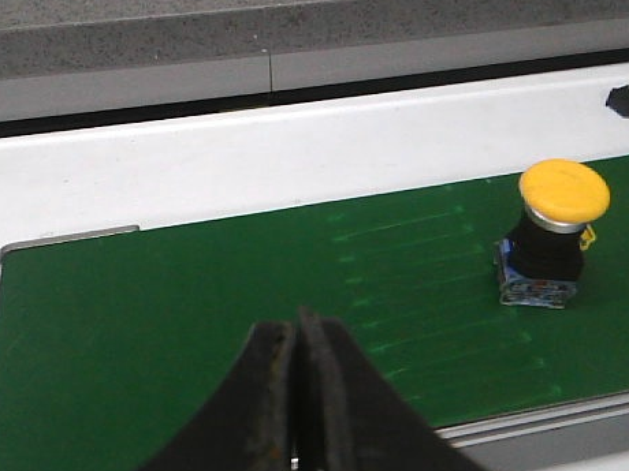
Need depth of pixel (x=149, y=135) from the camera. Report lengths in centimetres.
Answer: 54.2
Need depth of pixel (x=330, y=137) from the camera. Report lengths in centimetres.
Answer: 54.5
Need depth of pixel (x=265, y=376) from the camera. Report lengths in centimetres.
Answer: 9.7
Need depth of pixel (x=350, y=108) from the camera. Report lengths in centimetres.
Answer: 56.9
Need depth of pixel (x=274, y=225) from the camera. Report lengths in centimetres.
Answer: 38.7
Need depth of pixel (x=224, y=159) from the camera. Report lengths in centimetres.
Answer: 52.5
